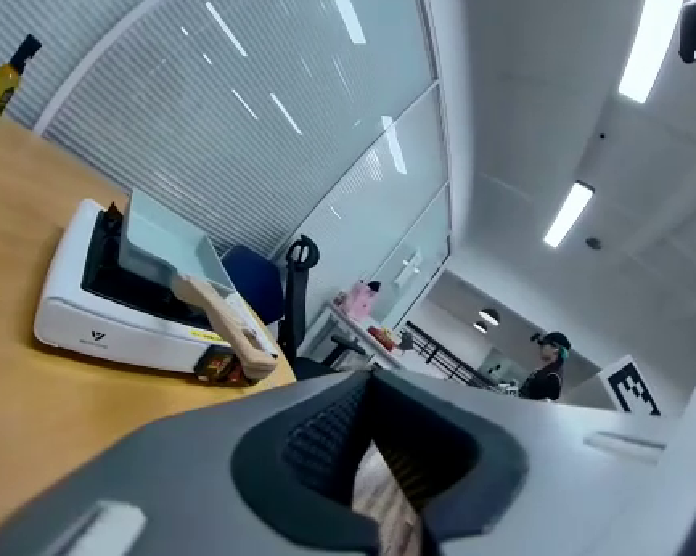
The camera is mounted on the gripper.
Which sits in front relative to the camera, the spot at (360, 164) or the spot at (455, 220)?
the spot at (360, 164)
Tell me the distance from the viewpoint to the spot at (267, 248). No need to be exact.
1.2 metres
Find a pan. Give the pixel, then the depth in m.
(161, 240), 0.3 metres
